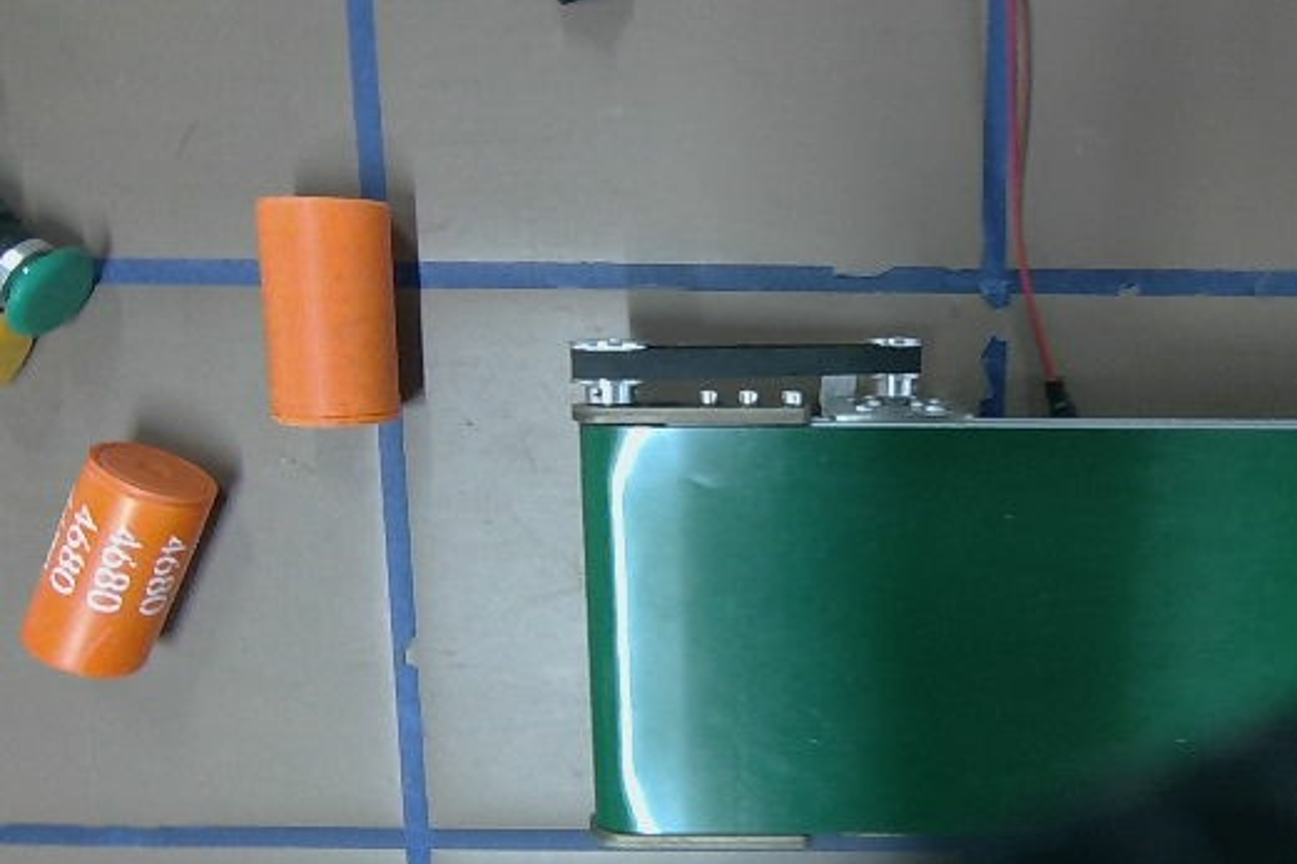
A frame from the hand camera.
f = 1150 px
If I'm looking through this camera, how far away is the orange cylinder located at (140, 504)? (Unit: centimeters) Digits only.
42.8
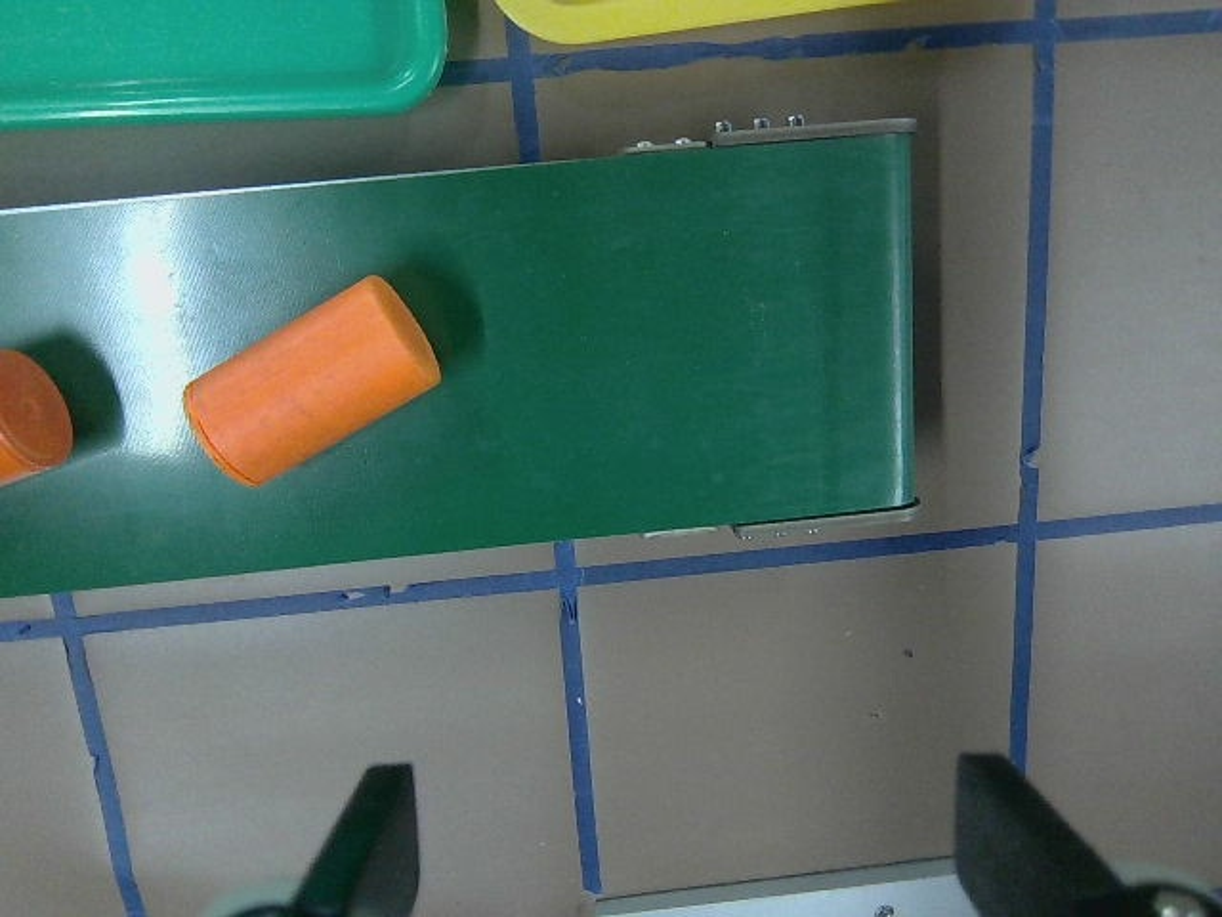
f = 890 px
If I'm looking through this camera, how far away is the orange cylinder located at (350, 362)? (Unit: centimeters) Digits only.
32.3
